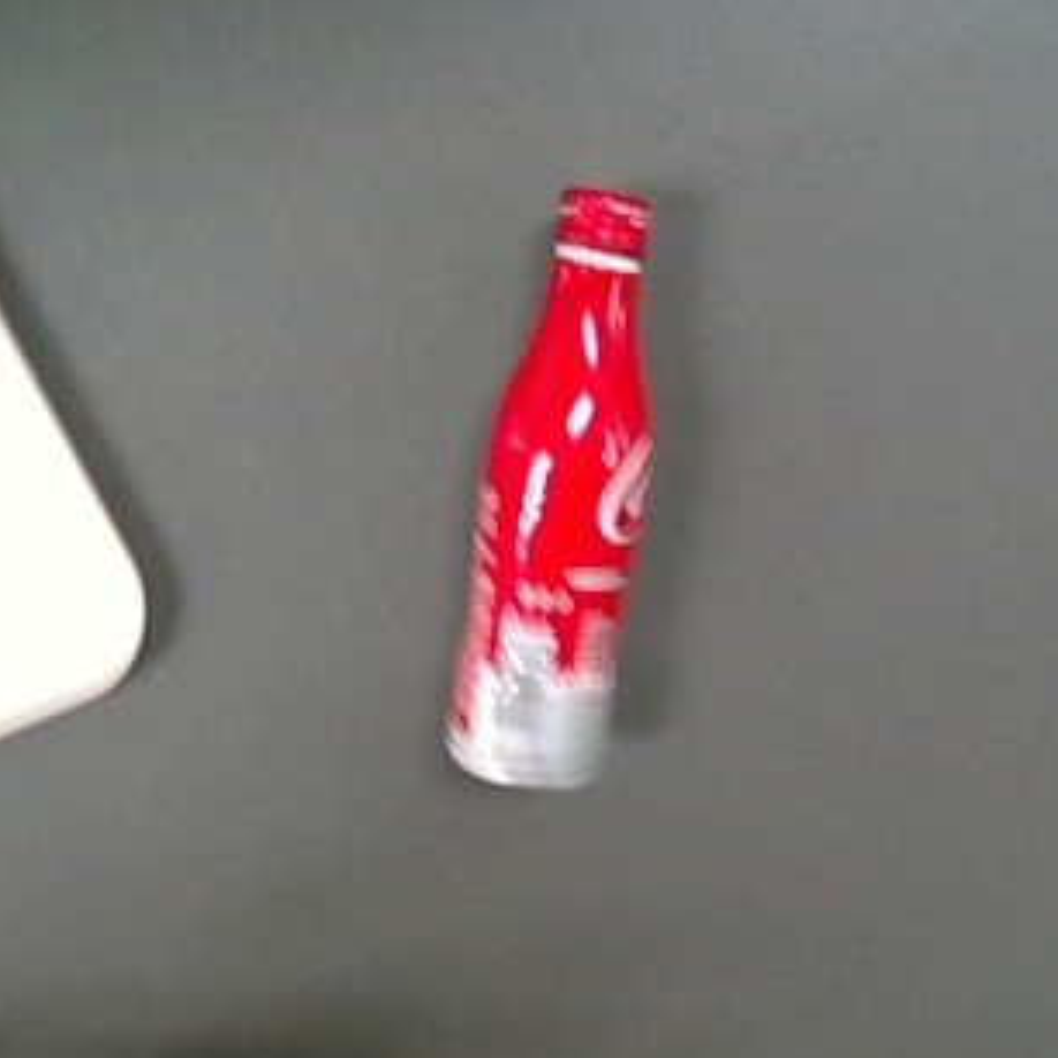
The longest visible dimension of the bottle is 189 millimetres.
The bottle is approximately 50 millimetres in width.
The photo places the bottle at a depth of 411 millimetres.
